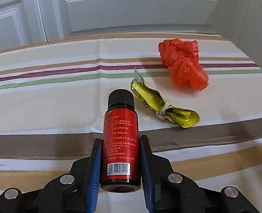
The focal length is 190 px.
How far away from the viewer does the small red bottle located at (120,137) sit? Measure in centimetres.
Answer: 10.9 cm
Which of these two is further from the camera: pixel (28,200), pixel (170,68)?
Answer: pixel (170,68)
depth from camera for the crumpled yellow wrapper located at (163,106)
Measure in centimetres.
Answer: 19.3 cm
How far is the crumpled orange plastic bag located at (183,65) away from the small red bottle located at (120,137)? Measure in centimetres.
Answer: 14.8 cm
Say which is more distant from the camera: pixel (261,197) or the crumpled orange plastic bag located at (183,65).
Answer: the crumpled orange plastic bag located at (183,65)
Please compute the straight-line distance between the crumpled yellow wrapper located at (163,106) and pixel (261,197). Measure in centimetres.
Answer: 14.2 cm
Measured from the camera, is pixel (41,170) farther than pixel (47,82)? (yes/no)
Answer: no
